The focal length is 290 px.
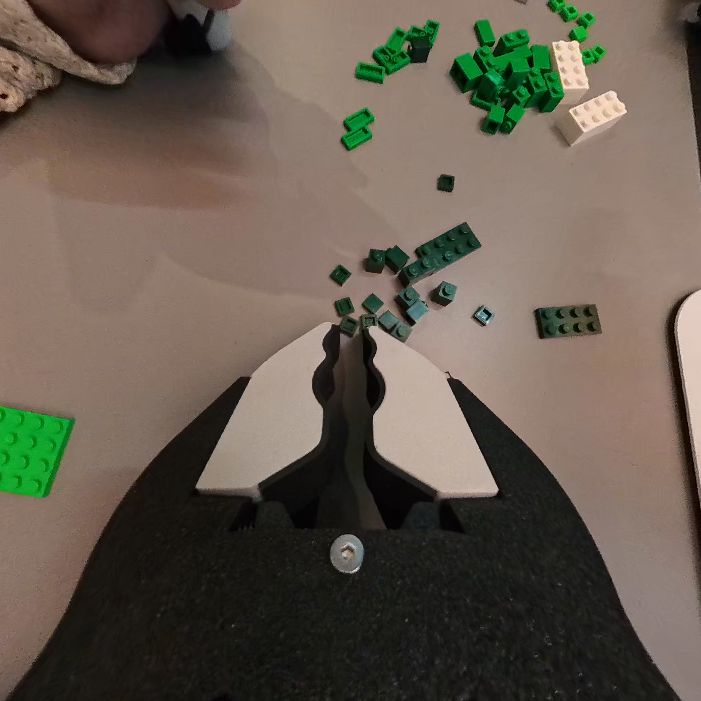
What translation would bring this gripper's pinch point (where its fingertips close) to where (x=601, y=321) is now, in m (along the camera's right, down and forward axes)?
(0.134, -0.006, 0.014)

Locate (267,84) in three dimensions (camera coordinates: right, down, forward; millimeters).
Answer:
(-47, -149, 164)

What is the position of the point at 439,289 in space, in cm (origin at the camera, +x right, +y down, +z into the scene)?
(4.4, -3.0, 14.5)

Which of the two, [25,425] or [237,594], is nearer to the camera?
[237,594]

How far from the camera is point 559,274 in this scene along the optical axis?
0.524 ft

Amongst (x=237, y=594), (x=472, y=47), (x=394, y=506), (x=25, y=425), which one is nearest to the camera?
(x=237, y=594)

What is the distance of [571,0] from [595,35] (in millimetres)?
29

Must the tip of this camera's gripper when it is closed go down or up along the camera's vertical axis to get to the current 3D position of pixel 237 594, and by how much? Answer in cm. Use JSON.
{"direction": "down", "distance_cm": 4.7}

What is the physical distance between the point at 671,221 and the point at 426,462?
0.22 m

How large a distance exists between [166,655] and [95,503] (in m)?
0.12

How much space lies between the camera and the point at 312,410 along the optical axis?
0.08 meters

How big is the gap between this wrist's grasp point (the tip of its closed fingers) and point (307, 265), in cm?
4.1

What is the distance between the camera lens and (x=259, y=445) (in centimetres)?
7.2

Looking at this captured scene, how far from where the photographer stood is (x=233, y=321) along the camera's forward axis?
0.469ft

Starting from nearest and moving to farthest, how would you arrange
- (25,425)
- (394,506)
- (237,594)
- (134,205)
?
(237,594) < (394,506) < (25,425) < (134,205)

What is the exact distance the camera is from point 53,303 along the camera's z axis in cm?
13.7

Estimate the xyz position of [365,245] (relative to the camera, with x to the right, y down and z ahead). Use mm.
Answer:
(8, -55, 154)

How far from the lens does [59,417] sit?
0.426ft

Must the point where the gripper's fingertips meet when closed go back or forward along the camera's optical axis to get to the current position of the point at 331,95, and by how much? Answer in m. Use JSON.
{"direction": "forward", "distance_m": 0.023}

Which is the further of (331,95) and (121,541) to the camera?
(331,95)

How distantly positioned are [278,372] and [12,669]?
0.16 metres

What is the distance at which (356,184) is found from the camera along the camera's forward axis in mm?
159

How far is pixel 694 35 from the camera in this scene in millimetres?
193

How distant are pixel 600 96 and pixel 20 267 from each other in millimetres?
315

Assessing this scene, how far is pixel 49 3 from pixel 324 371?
18.1 centimetres

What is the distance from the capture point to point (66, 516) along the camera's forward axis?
124mm

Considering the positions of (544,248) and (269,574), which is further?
(544,248)
